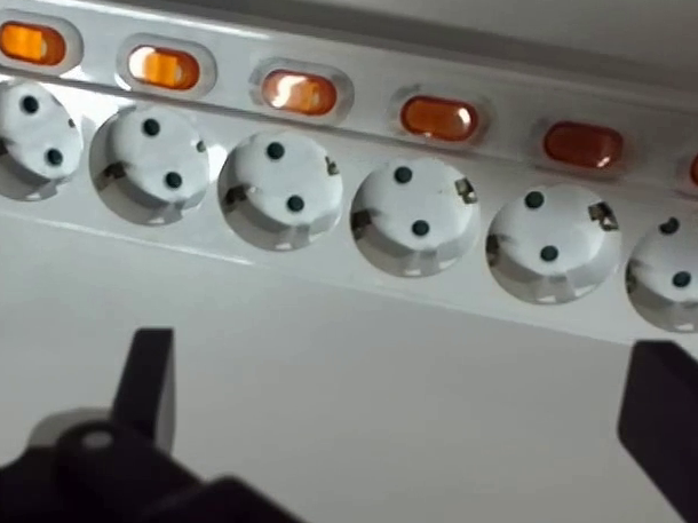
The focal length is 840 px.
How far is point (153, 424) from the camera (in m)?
0.127
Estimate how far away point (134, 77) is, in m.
0.264
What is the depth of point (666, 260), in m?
0.265
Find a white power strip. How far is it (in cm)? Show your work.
Position in the image: (580, 205)
Endpoints: (285, 271), (330, 32)
Apparent span = √((330 − 285)² + (271 − 32)²) = 243 px
True span ≈ 7.6 cm
Depth = focal length × true span / apparent span = 840 × 7.6 / 243 = 26.3 cm
